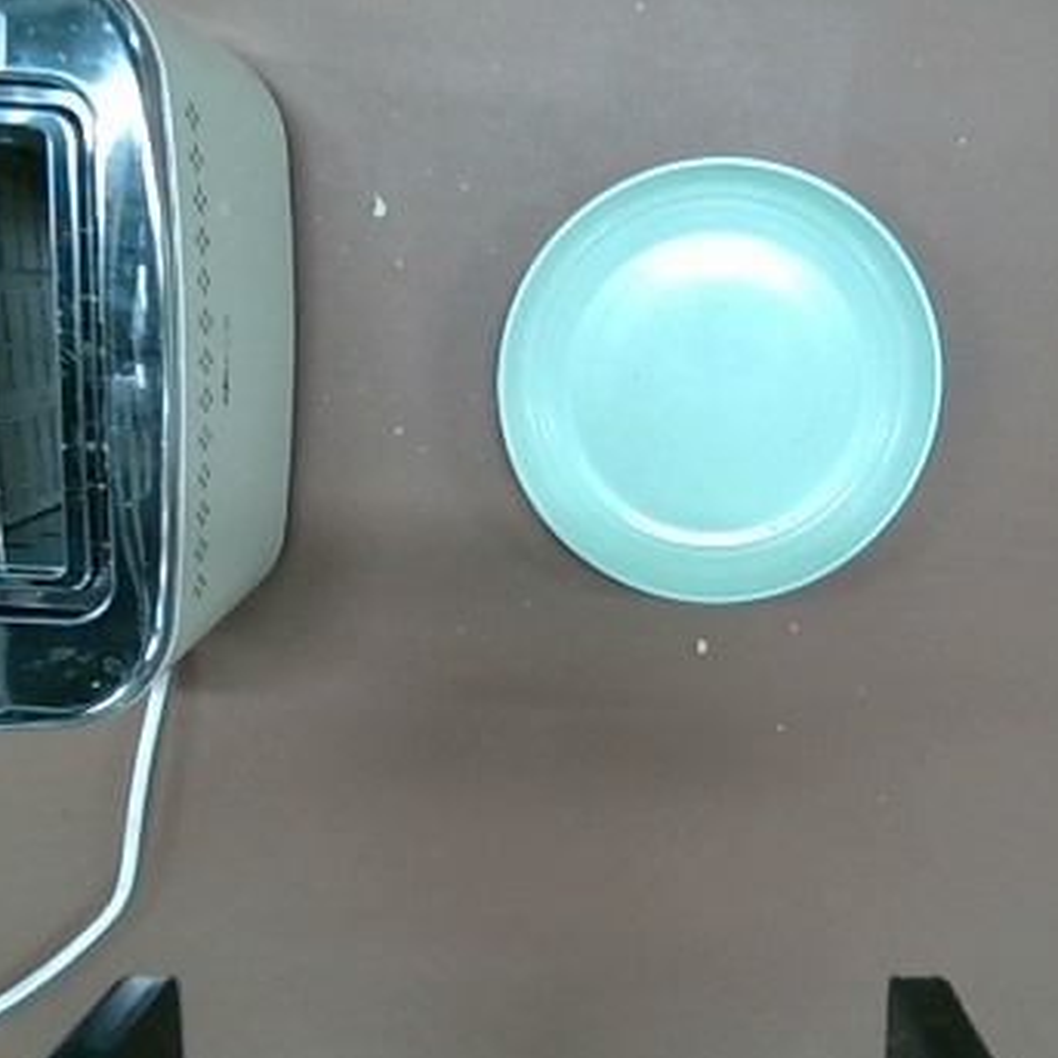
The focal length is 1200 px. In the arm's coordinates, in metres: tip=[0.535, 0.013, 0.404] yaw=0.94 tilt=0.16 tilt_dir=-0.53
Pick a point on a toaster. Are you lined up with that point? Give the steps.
Toaster: pixel (220, 356)
Going straight down, the gripper lands at: (576, 474)
Gap right in the image ≈ -0.121 m
Gap up in the image ≈ 0.067 m
Image right, in the arm's axes = (cos(yaw), sin(yaw)) = (cos(0.94), sin(0.94)) = (0.590, 0.808)
Image up, in the arm's axes = (-sin(yaw), cos(yaw)) = (-0.808, 0.590)
Move = gap right * image right + gap up * image up = -0.121 * (0.590, 0.808) + 0.067 * (-0.808, 0.590) = (-0.126, -0.058) m
New position = tip + move = (0.535, 0.013) + (-0.126, -0.058) = (0.409, -0.045) m
Distance to move = sqrt((-0.126)^2 + (-0.058)^2) = 0.139 m
Lined up (within 0.02 m)? 0.139 >= 0.02, so no
